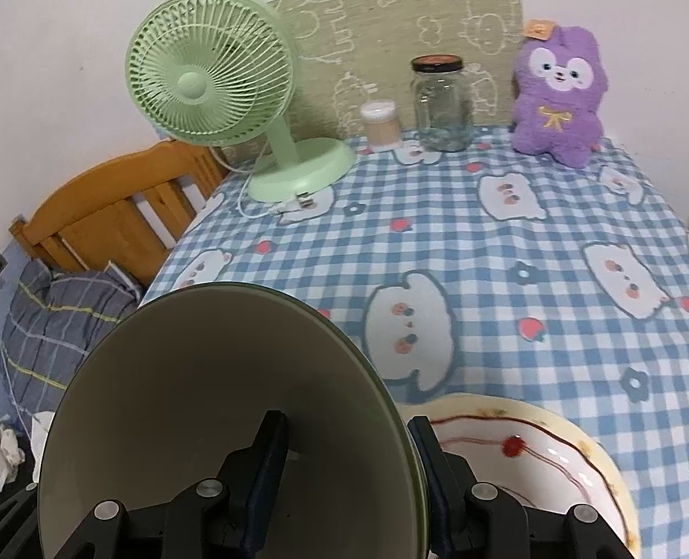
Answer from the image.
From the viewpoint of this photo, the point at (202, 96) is 0.331 meters away.
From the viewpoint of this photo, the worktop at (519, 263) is 0.306 meters away.
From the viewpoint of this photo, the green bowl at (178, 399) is 0.112 meters away.
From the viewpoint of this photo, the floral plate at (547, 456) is 0.144 meters away.
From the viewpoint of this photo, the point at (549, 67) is 0.350 meters away.
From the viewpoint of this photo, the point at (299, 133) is 0.593 meters away.
